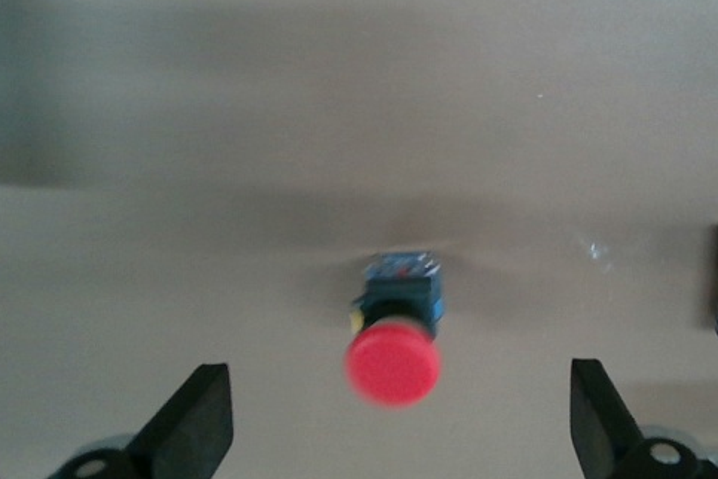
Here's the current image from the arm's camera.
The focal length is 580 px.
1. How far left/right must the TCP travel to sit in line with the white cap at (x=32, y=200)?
No white cap in view, so I can't say.
